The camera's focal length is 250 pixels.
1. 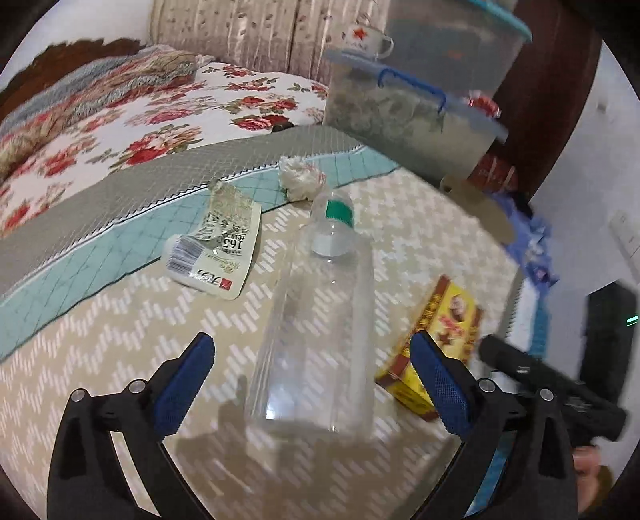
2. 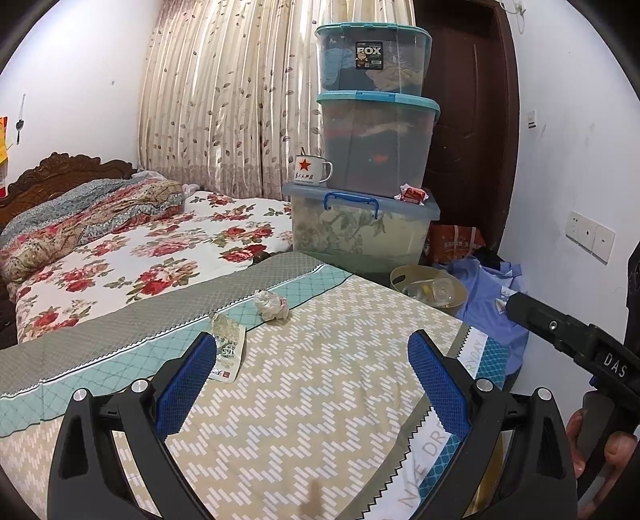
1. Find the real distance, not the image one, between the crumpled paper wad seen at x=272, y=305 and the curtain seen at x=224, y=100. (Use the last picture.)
Best guess: 159.4 centimeters.
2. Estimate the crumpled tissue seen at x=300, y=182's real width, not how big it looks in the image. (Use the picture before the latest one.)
Somewhere near 5.2 centimeters.
